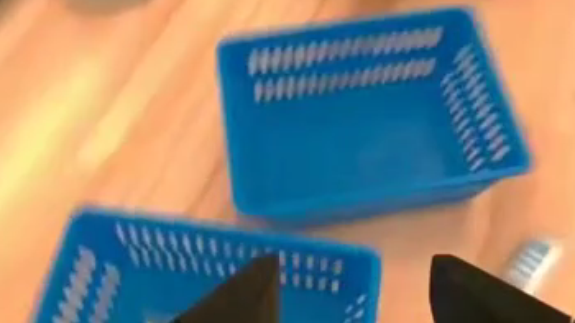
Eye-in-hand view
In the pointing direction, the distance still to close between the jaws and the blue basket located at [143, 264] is 17.1 centimeters.
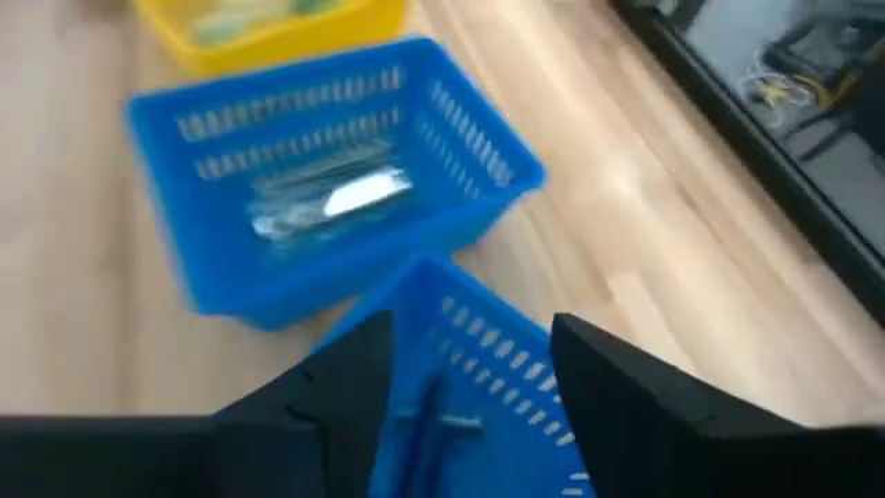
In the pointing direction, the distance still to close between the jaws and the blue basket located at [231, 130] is 12.5 centimeters.
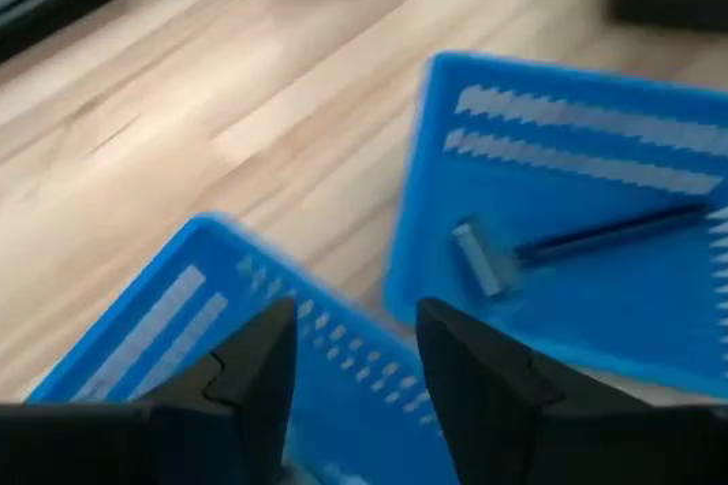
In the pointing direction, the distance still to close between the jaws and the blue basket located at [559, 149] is 10.8 centimeters.
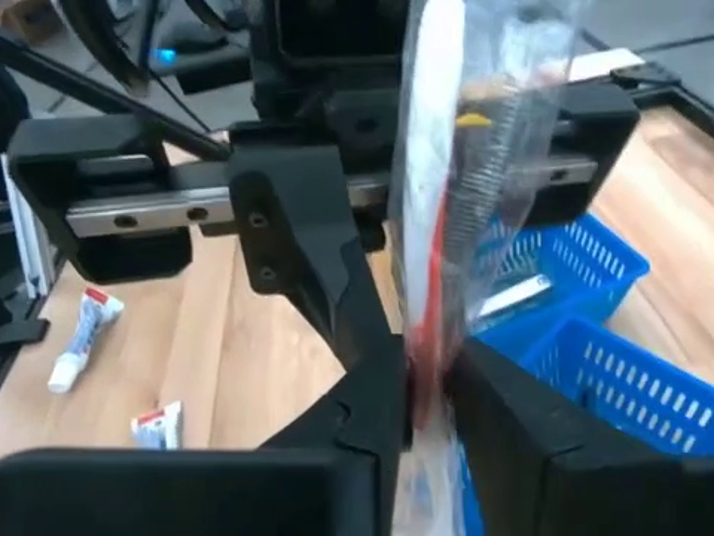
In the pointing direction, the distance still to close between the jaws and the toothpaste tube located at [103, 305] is 30.2 centimeters.
